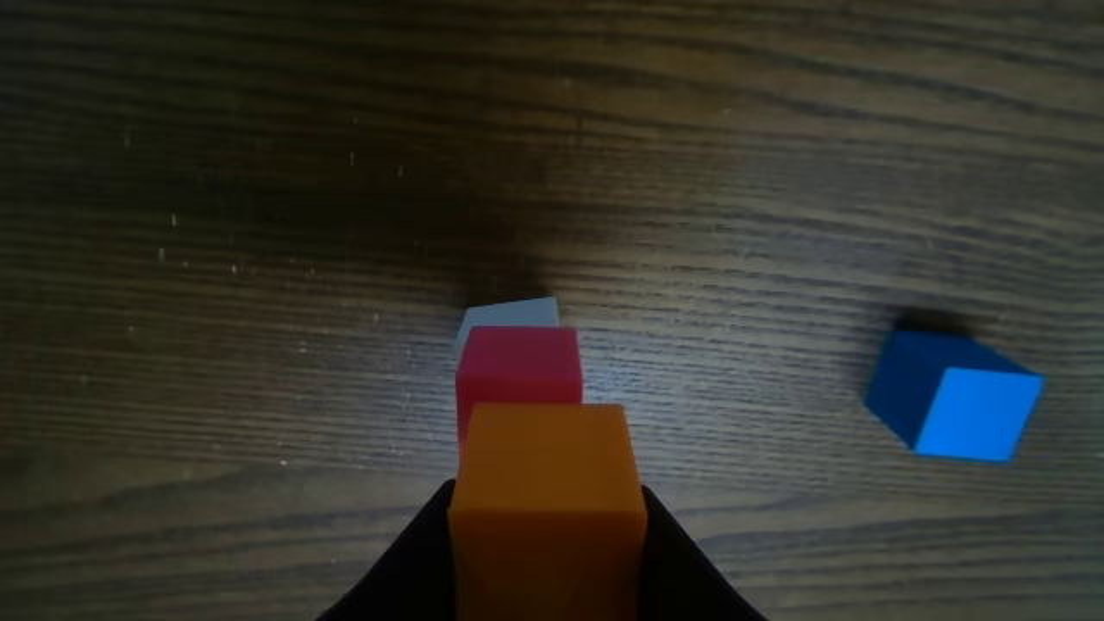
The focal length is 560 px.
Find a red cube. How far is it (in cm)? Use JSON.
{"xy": [516, 366], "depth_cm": 11.4}
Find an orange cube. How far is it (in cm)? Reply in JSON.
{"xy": [544, 501], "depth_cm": 7.5}
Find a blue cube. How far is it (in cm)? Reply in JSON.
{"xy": [954, 397], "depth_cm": 14.2}
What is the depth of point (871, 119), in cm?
14.6
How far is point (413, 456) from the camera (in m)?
0.180
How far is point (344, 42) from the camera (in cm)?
14.0
